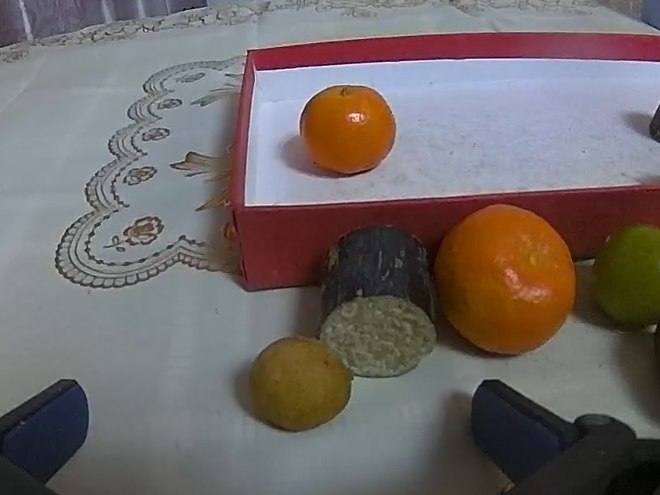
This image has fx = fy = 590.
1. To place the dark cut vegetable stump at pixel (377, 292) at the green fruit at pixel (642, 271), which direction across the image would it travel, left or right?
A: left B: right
B
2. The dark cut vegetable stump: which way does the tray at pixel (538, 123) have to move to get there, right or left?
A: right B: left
B
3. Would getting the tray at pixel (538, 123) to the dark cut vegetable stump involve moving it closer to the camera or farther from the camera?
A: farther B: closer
B
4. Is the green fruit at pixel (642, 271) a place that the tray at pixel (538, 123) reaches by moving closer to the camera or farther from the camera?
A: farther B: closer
B
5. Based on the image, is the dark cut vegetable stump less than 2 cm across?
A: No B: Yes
A
